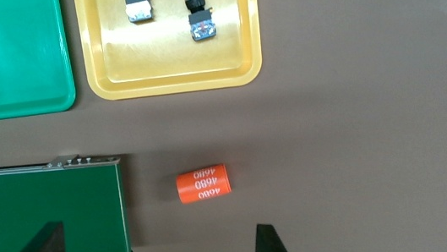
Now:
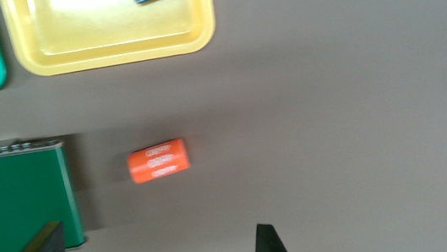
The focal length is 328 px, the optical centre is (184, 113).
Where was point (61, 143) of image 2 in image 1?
[118, 160]
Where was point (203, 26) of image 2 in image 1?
[251, 63]
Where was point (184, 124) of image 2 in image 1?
[229, 151]
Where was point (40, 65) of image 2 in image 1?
[106, 90]
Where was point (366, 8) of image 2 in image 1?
[405, 51]
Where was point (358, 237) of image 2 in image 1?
out of view
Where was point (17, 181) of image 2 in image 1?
[78, 192]
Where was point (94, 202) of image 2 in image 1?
[140, 219]
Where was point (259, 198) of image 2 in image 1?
[298, 227]
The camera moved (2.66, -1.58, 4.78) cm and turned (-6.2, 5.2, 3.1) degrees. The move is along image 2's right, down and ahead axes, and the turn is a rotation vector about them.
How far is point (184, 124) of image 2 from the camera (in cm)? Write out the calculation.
In image 1: (229, 151)
Lens distortion: small
Corrected for the turn = (229, 151) rotated by (6.2, -5.2, -3.1) degrees = (200, 114)
Parallax in x = 200 - 184 = 16 px
Pixels from centre = 200 - 184 = 16 px
Depth = (focal length × move right - pixels from centre × move ahead) / parallax = (328 × 2.66 - 16 × 4.78) / 16 = (872.48 - 76.48) / 16 = 796 / 16 = 49.8 cm
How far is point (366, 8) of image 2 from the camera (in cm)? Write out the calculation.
In image 1: (405, 51)
Lens distortion: small
Corrected for the turn = (405, 51) rotated by (6.2, -5.2, -3.1) degrees = (365, 7)
Parallax in x = 365 - 366 = -1 px, too small to triangulate
Depth ≈ 46.3 cm
